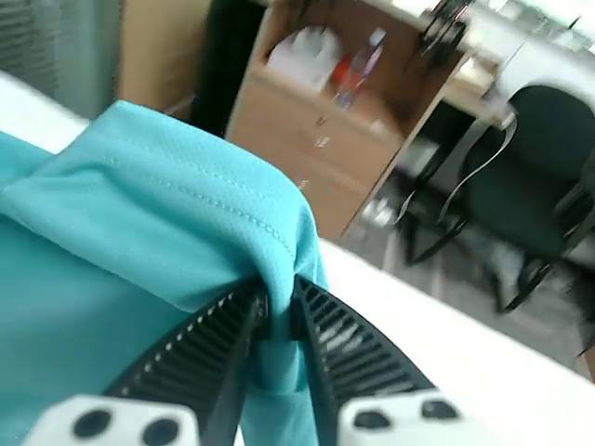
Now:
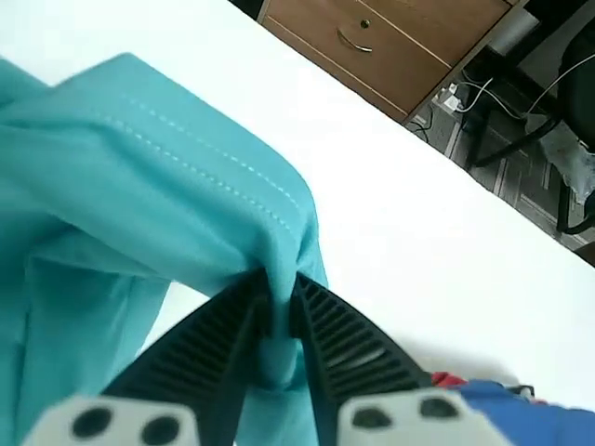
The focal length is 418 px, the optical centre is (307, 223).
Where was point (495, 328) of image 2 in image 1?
hidden
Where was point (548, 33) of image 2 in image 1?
[448, 152]
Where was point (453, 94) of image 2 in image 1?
[381, 211]
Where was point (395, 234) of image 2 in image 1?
hidden
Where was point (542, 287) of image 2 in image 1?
[421, 330]
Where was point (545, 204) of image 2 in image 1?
[480, 290]
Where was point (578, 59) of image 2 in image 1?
[471, 169]
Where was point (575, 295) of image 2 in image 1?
[446, 333]
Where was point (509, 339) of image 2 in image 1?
hidden
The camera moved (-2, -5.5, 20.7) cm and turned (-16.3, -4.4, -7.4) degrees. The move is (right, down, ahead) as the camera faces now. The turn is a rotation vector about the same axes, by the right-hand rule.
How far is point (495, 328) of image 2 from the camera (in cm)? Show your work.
Same point in image 1: hidden, so can't triangulate
Estimated depth ≈ 33.8 cm
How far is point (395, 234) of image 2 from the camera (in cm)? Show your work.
Same point in image 1: hidden, so can't triangulate
Estimated depth ≈ 33.9 cm
